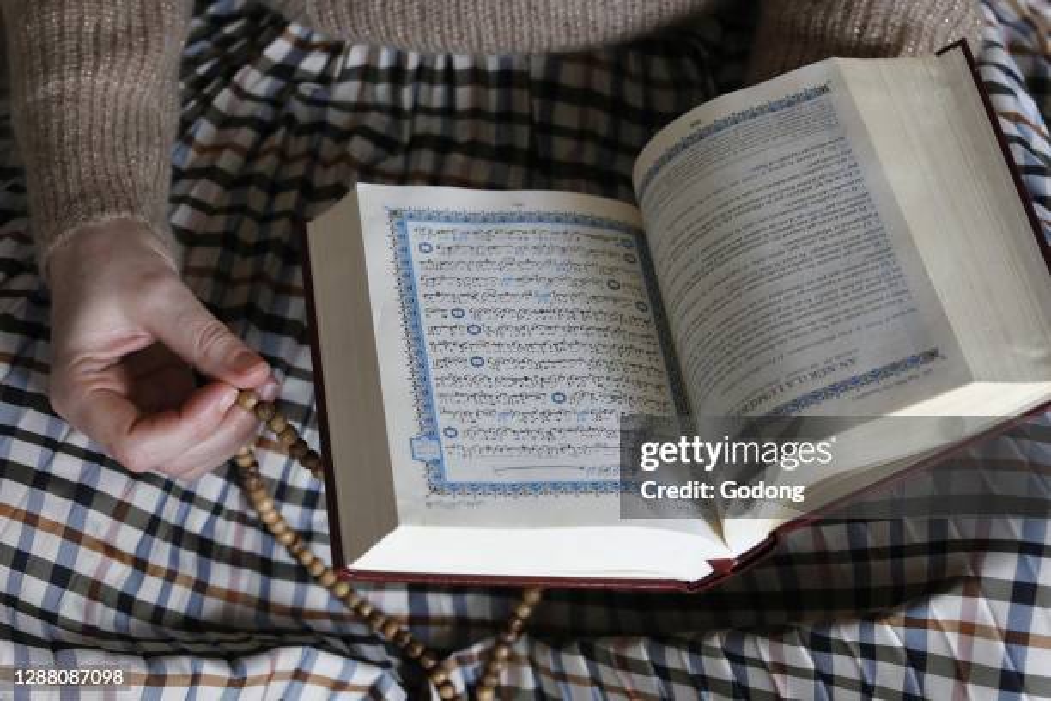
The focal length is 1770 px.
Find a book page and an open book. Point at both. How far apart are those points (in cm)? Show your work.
Book page: pixel (789, 258), depth ≈ 64.8 cm
Open book: pixel (674, 323), depth ≈ 67.8 cm
Difference in the image plane ≈ 4.6 cm
Depth difference = 67.8 - 64.8 = 3.0 cm
Total distance = √(difference in the image plane² + depth difference²) = √(4.6² + 3.0²) = 5.5 cm
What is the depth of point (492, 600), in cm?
79.0
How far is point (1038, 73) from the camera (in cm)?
83.5
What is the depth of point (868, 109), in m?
0.674
